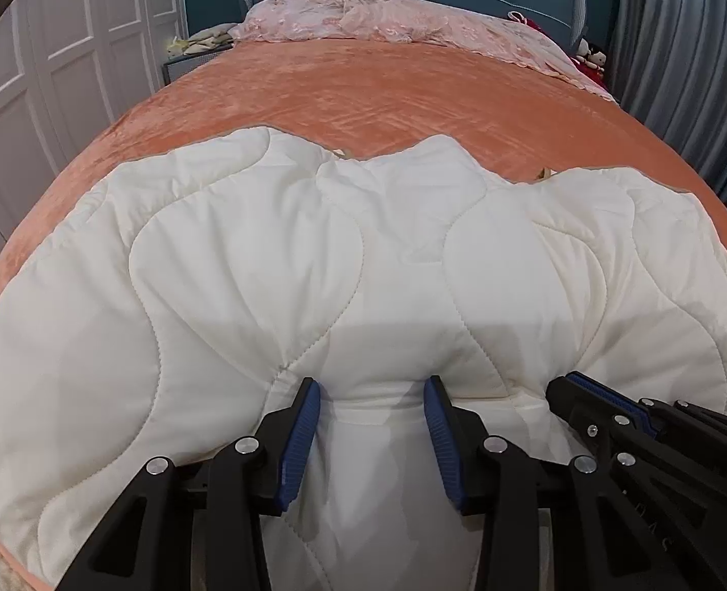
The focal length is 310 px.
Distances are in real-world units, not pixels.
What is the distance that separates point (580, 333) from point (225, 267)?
164mm

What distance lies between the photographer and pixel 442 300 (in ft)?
0.391

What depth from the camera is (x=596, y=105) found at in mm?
724

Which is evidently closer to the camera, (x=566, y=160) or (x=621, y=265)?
(x=621, y=265)

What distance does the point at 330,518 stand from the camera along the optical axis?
8.8 centimetres

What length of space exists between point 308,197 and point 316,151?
0.046 meters

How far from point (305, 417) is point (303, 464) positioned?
17 millimetres

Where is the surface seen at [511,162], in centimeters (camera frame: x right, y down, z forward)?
(15.9, -14.5, 29.1)

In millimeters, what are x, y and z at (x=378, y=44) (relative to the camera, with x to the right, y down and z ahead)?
(44, -858, 820)

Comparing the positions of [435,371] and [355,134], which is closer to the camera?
[435,371]

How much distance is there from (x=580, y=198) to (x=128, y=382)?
255 millimetres

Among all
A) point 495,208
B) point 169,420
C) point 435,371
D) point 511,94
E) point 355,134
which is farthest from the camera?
point 511,94

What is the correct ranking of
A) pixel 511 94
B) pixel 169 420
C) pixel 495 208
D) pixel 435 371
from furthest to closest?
pixel 511 94
pixel 495 208
pixel 435 371
pixel 169 420

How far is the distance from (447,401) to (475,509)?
0.043 metres

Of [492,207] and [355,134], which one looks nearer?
[492,207]

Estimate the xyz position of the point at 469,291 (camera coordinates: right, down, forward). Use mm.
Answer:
(42, -2, 121)

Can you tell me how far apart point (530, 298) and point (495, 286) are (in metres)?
0.018

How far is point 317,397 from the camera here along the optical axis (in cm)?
11.0

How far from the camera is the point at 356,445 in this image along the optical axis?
0.106 m

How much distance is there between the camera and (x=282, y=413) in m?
0.091

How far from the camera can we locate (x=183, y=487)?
0.060 m

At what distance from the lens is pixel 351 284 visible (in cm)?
12.4

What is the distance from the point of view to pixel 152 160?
0.138m
